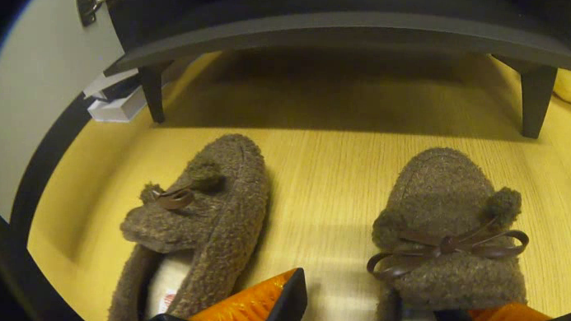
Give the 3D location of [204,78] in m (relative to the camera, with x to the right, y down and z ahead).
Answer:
(-0.144, -0.152, 0.412)

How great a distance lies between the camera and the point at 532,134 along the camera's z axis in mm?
190

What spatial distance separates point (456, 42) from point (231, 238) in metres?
0.216

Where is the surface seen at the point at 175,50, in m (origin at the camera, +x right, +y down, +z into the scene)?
(-0.117, -0.118, 0.223)

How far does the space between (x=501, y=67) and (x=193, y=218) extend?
470 mm

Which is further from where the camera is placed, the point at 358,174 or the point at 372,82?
the point at 372,82

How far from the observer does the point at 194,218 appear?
146mm

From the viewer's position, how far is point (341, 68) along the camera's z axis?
0.346 m

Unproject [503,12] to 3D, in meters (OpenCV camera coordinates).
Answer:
(0.214, -0.191, 0.166)

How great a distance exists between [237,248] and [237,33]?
187 millimetres

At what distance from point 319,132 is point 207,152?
0.119 m

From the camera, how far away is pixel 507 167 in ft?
0.597

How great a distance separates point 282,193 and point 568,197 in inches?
11.04

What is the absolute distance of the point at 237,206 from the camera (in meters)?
0.167

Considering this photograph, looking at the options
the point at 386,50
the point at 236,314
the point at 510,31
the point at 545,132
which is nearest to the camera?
the point at 236,314

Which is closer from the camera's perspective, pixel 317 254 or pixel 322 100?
pixel 317 254

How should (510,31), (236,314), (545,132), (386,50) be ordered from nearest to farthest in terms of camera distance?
(236,314) → (510,31) → (545,132) → (386,50)

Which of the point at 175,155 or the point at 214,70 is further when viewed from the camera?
the point at 214,70

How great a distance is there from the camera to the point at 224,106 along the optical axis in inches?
13.22

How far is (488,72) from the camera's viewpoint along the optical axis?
0.288 metres

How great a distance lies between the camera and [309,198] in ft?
0.702

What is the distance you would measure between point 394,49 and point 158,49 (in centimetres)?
34.8

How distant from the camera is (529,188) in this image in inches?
6.30
